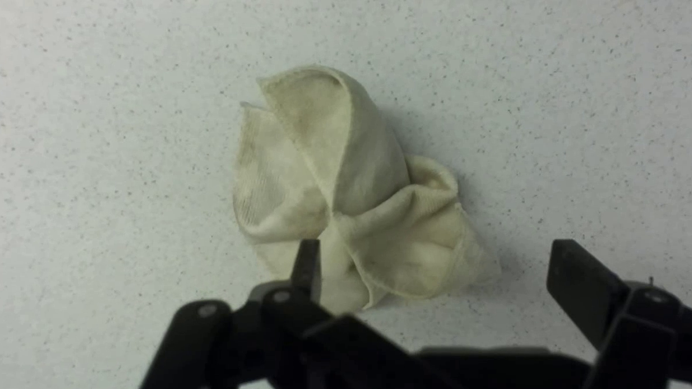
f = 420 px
Let me check the distance from the counter @ (123, 163) to point (169, 212). No need to be exact. Write numbers in words.
five centimetres

depth check: point (11, 151) beyond point (651, 7)? Yes or no?
yes

distance camera point (204, 173)
No need to be exact. Write numbers in words.
thirty-one centimetres

